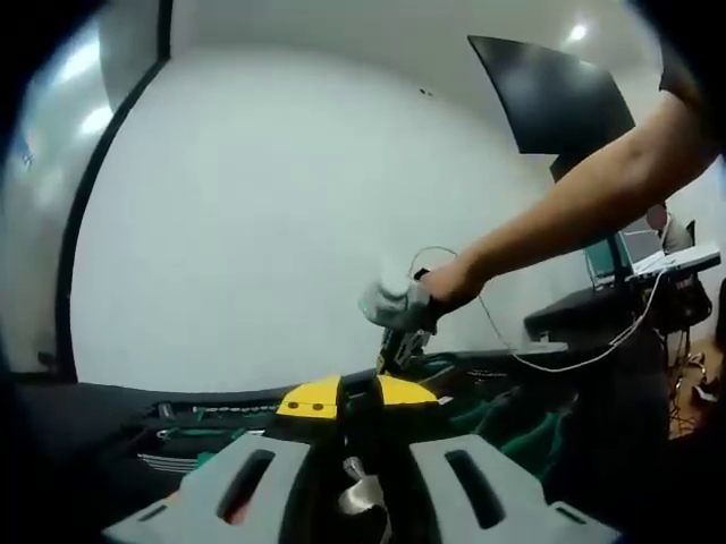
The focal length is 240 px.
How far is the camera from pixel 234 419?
22.3cm

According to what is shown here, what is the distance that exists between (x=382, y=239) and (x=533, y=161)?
2145 mm

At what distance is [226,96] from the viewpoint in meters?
0.681

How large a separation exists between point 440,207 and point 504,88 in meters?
0.634

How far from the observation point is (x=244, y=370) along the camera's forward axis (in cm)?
52.4

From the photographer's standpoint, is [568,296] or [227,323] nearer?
[227,323]

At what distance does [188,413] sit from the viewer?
0.719 ft

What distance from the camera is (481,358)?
0.398 metres

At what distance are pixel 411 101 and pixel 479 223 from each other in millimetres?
850

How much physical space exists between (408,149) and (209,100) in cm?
94.0

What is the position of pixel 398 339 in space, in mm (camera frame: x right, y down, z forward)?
(44, 97, 330)

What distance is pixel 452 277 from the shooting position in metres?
0.306

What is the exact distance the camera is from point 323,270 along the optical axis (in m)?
0.691

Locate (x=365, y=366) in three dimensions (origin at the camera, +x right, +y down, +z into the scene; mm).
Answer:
(-5, 281, 669)

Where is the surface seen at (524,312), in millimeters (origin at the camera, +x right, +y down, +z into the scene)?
(857, 224, 1097)

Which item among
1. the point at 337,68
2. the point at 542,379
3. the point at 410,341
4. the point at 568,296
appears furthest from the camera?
the point at 568,296

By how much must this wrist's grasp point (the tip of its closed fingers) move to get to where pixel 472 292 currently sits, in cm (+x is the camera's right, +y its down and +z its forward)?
(14.4, -2.1, 17.8)

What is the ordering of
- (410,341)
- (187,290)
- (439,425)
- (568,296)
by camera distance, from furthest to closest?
(568,296) > (187,290) > (410,341) > (439,425)

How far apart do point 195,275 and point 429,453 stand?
672mm

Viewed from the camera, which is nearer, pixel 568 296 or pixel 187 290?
pixel 187 290

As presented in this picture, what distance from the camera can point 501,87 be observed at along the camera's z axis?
35.7 cm

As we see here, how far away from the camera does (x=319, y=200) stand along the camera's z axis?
2.441ft

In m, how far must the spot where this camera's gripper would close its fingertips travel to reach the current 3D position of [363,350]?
0.584

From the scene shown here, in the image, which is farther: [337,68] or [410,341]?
[337,68]

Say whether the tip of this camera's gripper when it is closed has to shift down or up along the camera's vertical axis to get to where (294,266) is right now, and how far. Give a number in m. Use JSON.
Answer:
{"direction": "up", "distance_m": 0.063}

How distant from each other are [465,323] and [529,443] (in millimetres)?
828

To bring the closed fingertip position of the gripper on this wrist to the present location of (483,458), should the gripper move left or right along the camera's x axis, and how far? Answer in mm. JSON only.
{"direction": "right", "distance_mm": 34}
